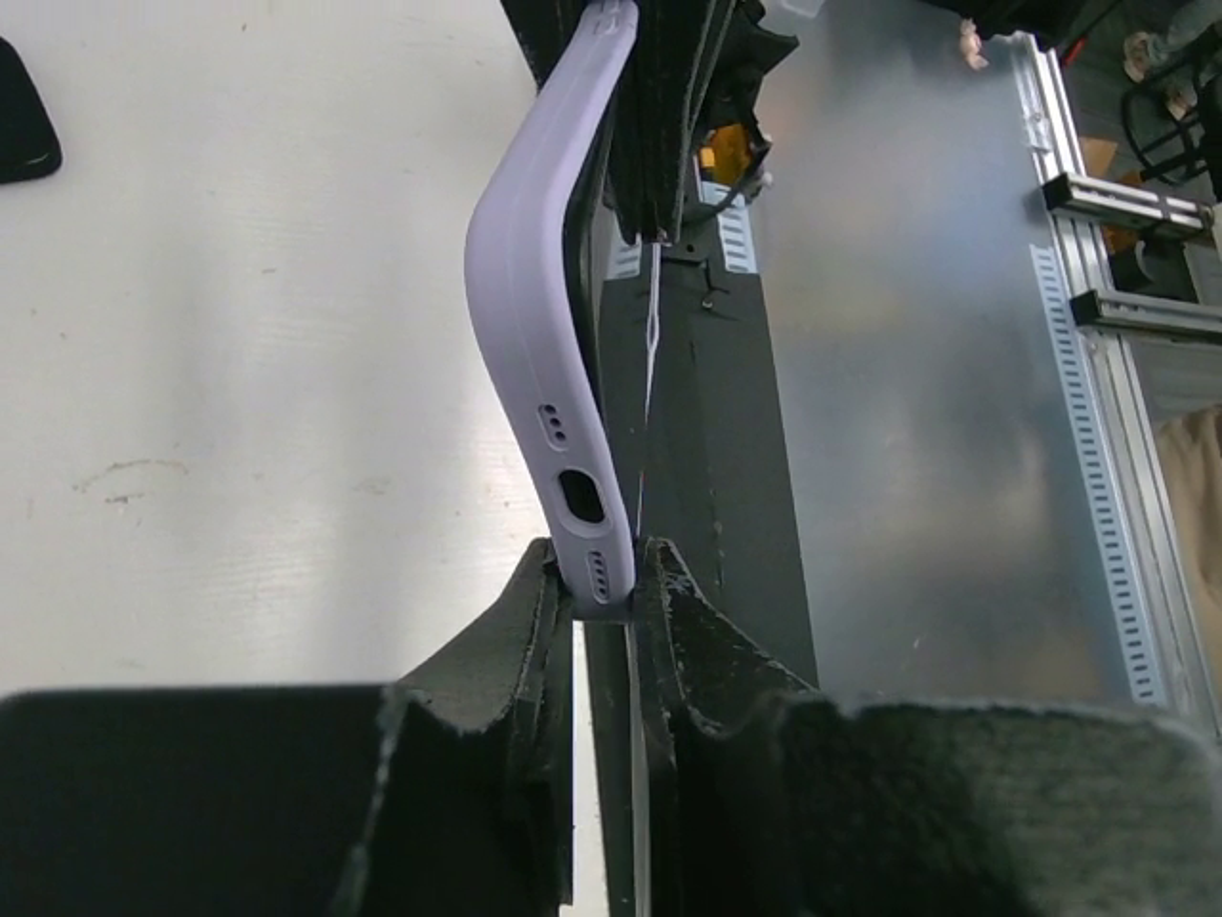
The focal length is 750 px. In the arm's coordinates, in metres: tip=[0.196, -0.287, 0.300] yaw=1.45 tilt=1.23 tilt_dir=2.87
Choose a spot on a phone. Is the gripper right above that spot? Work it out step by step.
Phone: pixel (516, 234)
Where the gripper would land: (409, 651)
Gap right in the picture ≈ -0.040 m (measured in the arm's xy plane; from this camera angle, the point appears right of the landing spot)
Gap up in the picture ≈ 0.020 m
Picture right, in the arm's axes = (cos(yaw), sin(yaw)) = (cos(1.45), sin(1.45)) = (0.121, 0.993)
Picture up, in the arm's axes = (-sin(yaw), cos(yaw)) = (-0.993, 0.121)
Move = gap right × picture right + gap up × picture up = -0.040 × (0.121, 0.993) + 0.020 × (-0.993, 0.121) = (-0.025, -0.037) m
Target = tip + move = (0.196, -0.287) + (-0.025, -0.037) = (0.171, -0.324) m
Length of the move = √((-0.025)² + (-0.037)²) = 0.045 m
Lined up (within 0.02 m)? 0.045 ≥ 0.02, so no
